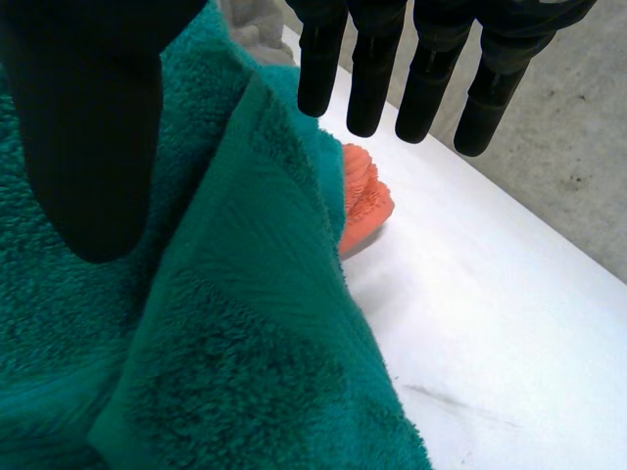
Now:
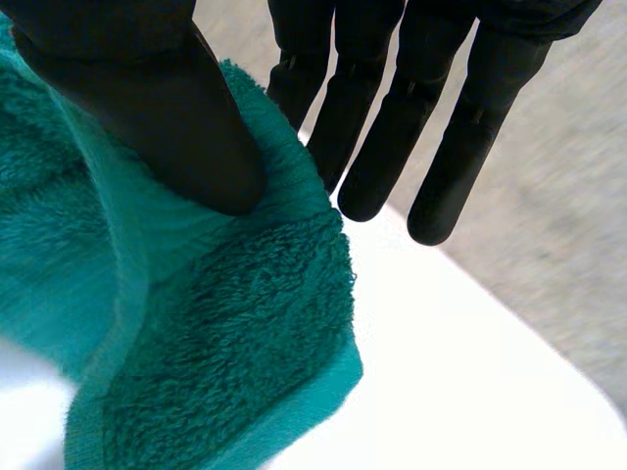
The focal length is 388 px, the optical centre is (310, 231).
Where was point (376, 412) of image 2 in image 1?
[581, 417]
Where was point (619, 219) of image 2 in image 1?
out of view
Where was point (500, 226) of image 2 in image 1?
out of view
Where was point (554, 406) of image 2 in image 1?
out of view
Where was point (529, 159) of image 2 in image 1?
out of view
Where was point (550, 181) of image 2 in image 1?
out of view
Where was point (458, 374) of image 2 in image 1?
out of view
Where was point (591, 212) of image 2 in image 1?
out of view
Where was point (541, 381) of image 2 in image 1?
out of view
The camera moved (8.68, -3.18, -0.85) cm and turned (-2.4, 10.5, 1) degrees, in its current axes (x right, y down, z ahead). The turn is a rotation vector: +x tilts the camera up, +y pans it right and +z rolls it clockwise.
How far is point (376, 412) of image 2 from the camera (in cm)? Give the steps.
Match in image 1: (581, 417)
Lens distortion: small
Corrected for the turn = (581, 417) rotated by (2.4, -10.5, -1) degrees = (485, 377)
Disparity in x = 485 - 376 = 109 px
Pixels from centre = 485 - 310 = 175 px
Depth = (focal length * move right - pixels from centre * move ahead) / disparity = (388 * 8.68 - 175 * (-0.85)) / 109 = (3367.84 - (-148.75)) / 109 = 3516.59 / 109 = 32.3 cm
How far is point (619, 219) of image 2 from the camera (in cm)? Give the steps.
Match in image 1: out of view, so can't triangulate
Depth: about 52.7 cm
